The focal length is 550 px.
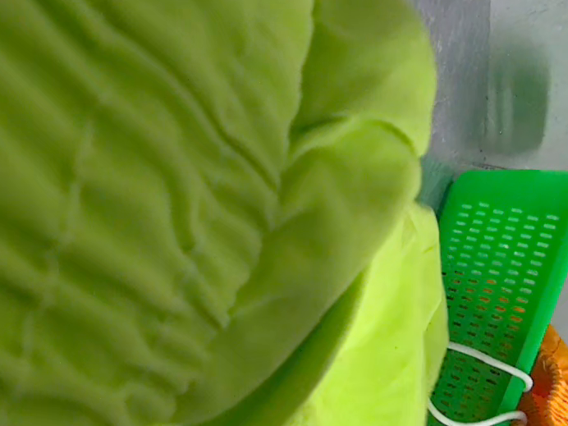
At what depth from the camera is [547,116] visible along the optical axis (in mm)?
681

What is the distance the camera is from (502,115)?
704 mm

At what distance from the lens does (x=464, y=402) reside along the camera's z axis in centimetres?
49.2

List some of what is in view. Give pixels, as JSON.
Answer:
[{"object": "gathered waistband", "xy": [49, 183]}]

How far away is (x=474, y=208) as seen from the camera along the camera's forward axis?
551 millimetres

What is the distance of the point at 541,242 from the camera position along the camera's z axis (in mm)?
517

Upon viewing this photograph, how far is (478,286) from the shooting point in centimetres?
52.3

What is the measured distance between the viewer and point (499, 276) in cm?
51.9

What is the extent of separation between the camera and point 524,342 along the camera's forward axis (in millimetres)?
490
